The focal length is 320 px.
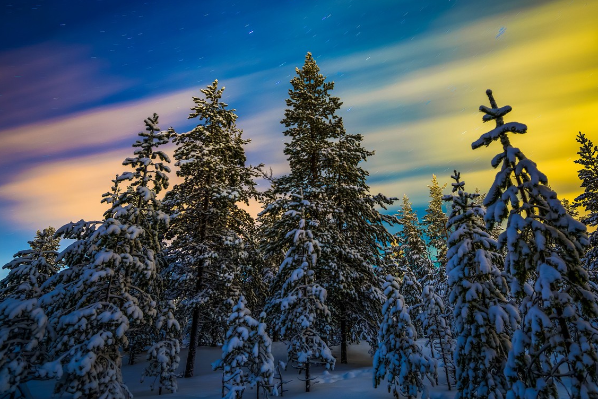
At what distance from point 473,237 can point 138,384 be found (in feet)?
58.1

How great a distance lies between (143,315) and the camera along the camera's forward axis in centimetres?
1243

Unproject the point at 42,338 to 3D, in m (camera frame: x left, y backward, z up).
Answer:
(7.67, -11.04, -4.12)

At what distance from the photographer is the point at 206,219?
19289 mm

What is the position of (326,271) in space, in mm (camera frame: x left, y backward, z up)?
(-1503, -16698, -3584)

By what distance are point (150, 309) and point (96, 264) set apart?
8.66 ft

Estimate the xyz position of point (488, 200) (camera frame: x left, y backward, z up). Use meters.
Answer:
(-4.27, -6.83, 0.00)

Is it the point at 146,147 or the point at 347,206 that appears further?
the point at 347,206

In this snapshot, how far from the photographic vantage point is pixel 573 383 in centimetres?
593

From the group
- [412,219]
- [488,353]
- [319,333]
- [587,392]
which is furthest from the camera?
[412,219]

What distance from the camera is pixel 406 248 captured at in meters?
35.4

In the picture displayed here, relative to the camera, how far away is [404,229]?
36.0m

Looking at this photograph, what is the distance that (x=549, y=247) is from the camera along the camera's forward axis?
6613 mm

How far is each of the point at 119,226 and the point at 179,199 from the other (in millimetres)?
7047

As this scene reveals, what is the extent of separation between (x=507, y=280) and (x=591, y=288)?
11766 mm

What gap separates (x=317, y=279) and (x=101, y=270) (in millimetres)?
9797

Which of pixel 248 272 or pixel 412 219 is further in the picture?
pixel 412 219

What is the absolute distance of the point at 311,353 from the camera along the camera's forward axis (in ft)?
44.8

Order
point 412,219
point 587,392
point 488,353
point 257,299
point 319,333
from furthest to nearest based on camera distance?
1. point 412,219
2. point 257,299
3. point 319,333
4. point 488,353
5. point 587,392

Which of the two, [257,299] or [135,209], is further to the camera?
[257,299]

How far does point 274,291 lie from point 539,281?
13448 mm

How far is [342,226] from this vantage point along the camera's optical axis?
19080 millimetres

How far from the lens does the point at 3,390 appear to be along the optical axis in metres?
10.0
